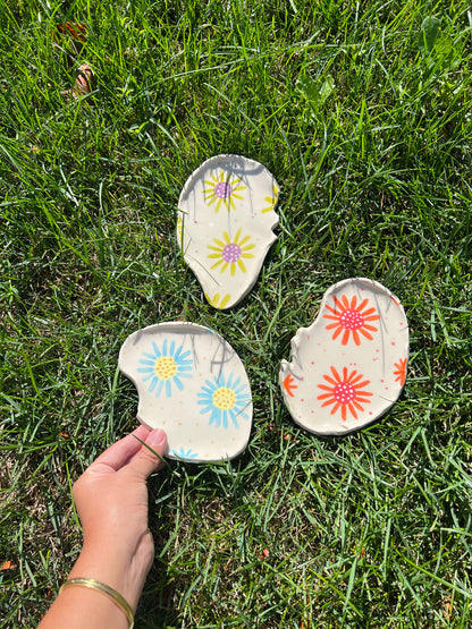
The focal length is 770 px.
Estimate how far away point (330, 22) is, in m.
0.819
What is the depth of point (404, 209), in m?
0.796
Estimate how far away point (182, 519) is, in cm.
74.2
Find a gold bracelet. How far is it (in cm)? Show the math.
Position in the image: (106, 593)
Edges: (69, 579), (132, 610)
Size in the image = √((132 − 69)² + (610 − 579)²) = 70 px
Actual size ≈ 5.8 cm
Distance = focal length × actual size / size in the image = 770 × 5.8 / 70 = 63.8 cm
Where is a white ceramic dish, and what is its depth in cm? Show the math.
Position in the image: (347, 359)
Edges: (312, 432), (382, 286)
Size in the image = √((382 − 312)² + (432 − 286)²) = 162 px
Actual size ≈ 15.9 cm
Distance = focal length × actual size / size in the image = 770 × 15.9 / 162 = 75.6 cm
